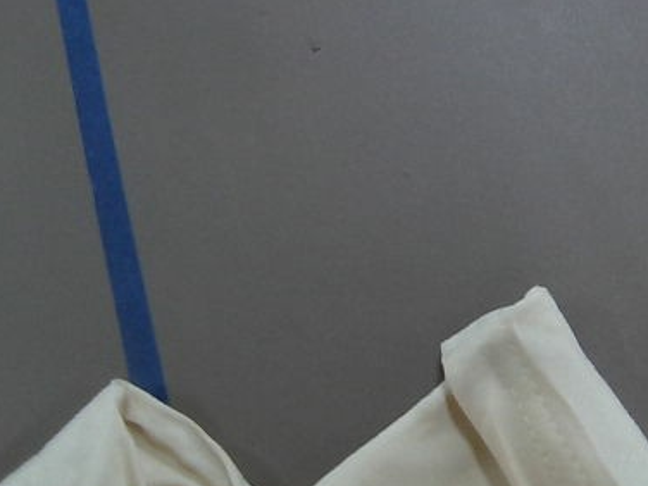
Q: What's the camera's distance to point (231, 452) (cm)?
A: 23.3 centimeters
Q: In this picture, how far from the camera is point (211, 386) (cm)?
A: 23.8 centimeters
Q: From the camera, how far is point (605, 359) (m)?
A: 0.219 meters
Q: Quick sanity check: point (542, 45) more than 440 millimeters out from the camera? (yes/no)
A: no
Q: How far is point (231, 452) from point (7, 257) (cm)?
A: 9.3 centimeters
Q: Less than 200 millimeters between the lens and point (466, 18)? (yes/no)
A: no
